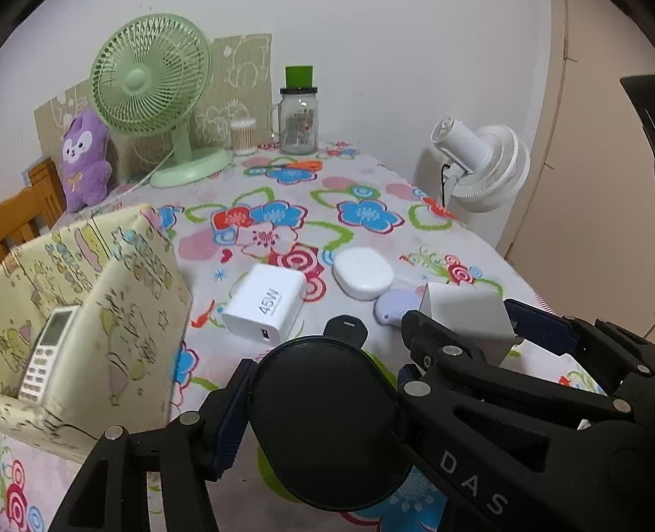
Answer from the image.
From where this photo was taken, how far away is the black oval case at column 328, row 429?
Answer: 3.4 inches
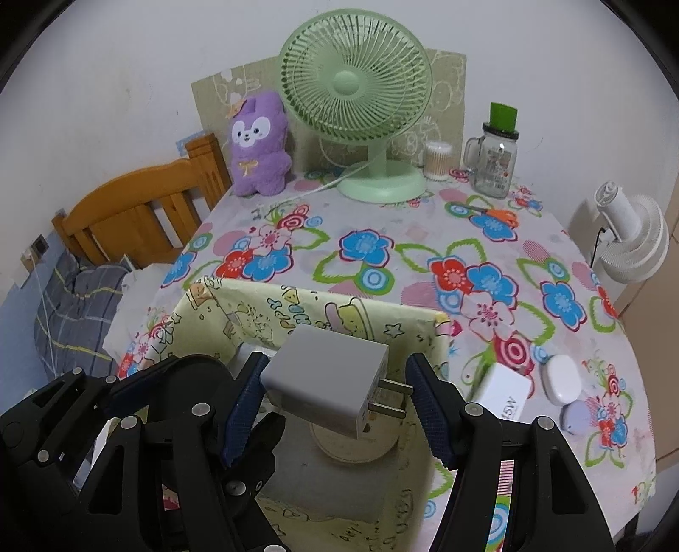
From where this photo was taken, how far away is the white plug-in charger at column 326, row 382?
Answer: 3.8 inches
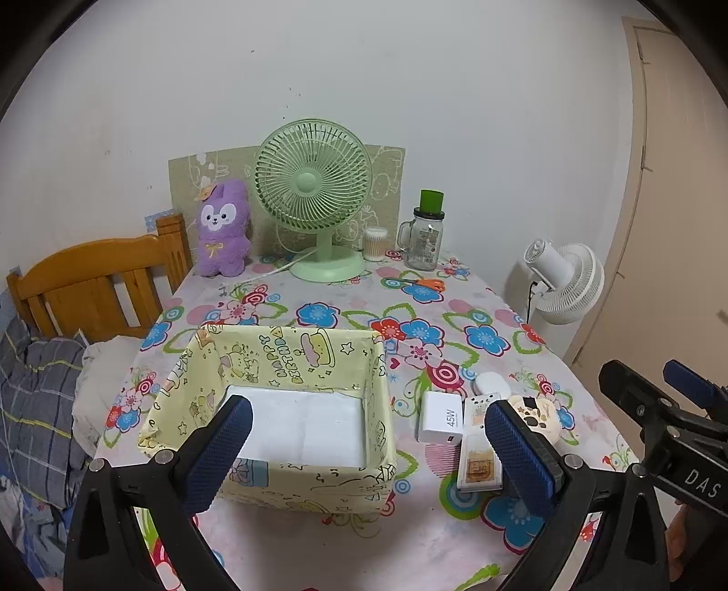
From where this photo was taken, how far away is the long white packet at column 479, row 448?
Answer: 9.6 inches
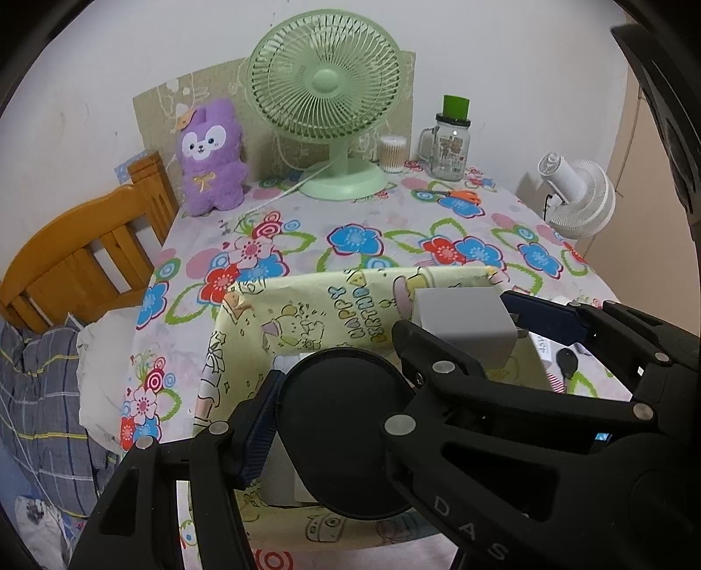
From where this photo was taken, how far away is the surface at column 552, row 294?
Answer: 11.5 inches
